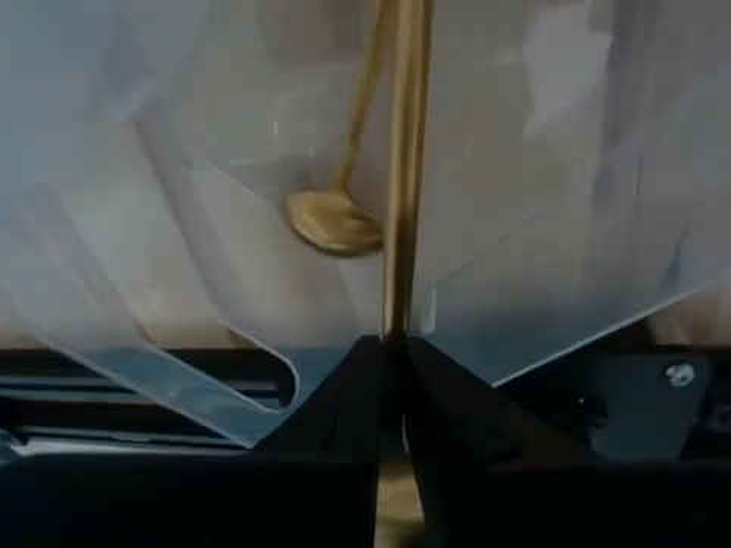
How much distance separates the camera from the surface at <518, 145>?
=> Approximately 15.1 cm.
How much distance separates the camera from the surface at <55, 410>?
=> Approximately 30.6 cm.
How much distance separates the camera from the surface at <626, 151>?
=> Approximately 14.7 cm.
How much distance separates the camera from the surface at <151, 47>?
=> Approximately 14.9 cm.
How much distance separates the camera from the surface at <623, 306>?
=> Approximately 18.7 cm.
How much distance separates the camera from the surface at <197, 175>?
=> Approximately 17.8 cm.
